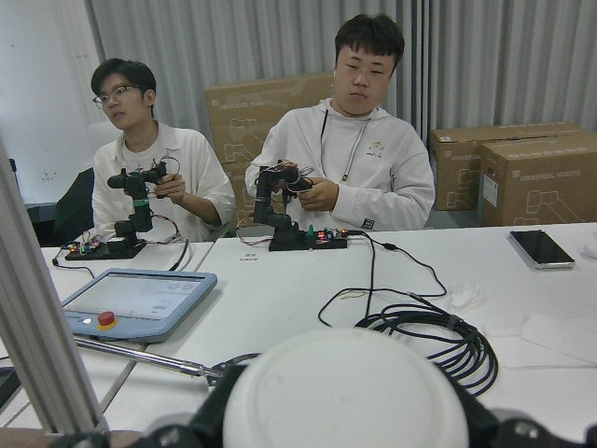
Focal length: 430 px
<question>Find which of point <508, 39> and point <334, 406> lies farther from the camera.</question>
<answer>point <508, 39></answer>
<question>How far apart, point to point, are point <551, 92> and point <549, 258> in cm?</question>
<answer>257.6 cm</answer>
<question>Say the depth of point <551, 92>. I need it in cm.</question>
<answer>296.3 cm</answer>
